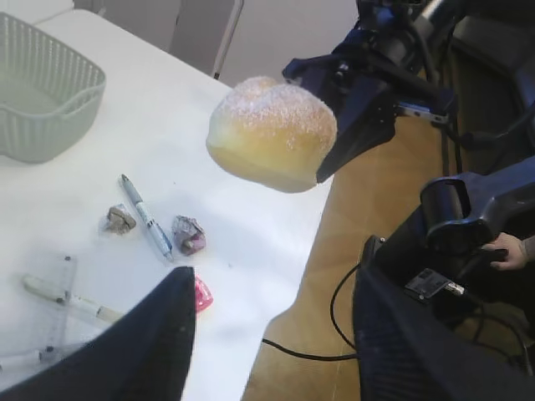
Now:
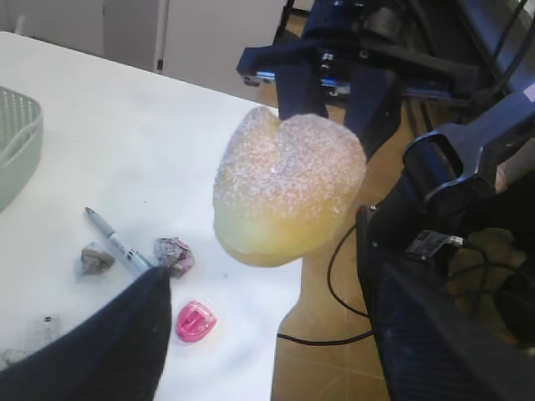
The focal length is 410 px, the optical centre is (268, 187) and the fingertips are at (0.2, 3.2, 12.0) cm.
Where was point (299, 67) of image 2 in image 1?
[319, 69]
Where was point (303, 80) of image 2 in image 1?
[320, 79]
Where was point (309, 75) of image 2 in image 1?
[325, 76]
